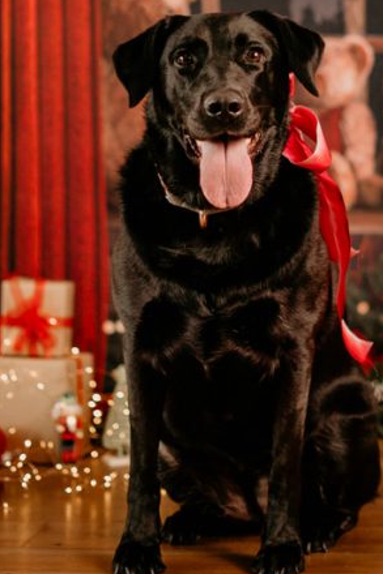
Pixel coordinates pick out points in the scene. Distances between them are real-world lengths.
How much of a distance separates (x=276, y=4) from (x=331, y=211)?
175 cm

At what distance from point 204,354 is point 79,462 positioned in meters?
1.22

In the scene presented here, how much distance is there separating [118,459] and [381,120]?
162 cm

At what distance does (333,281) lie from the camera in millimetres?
2643

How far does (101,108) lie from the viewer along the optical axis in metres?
4.25

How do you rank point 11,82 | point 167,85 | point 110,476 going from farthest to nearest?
point 11,82
point 110,476
point 167,85

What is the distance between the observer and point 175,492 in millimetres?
2622

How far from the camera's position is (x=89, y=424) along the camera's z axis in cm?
362

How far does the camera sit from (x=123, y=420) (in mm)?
3464

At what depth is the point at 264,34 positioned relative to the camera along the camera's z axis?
2310 millimetres

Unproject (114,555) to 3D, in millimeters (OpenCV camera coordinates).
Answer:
(-153, 534, 2468)

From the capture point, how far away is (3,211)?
4.20 meters

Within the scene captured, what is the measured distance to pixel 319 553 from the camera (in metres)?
2.51

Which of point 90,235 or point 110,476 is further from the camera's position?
point 90,235

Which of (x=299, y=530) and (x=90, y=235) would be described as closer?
(x=299, y=530)

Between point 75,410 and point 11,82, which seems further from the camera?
point 11,82

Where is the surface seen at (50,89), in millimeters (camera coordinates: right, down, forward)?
(-496, -694, 4143)

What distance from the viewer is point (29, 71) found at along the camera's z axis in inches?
162

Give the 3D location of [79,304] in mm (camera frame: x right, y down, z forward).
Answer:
(-397, 60, 4255)

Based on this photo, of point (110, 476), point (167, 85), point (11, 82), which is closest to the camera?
point (167, 85)

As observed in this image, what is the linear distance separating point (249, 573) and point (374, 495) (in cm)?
44

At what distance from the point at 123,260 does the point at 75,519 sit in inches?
28.9

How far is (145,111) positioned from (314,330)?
0.56 m
